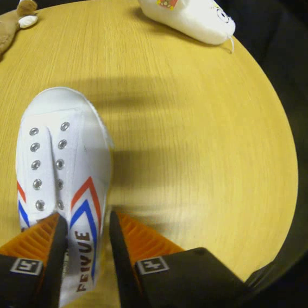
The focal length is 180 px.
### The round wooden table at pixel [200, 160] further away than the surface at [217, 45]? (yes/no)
no

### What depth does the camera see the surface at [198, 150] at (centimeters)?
The camera is 19.2 cm from the surface at [198, 150].

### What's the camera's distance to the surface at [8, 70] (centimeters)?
It's 19.5 cm away.

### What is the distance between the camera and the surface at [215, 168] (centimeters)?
Close to 18.9 cm.

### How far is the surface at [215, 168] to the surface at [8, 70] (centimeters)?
I get 35.7 cm.

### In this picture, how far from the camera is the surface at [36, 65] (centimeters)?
Roughly 20.3 cm from the viewpoint.

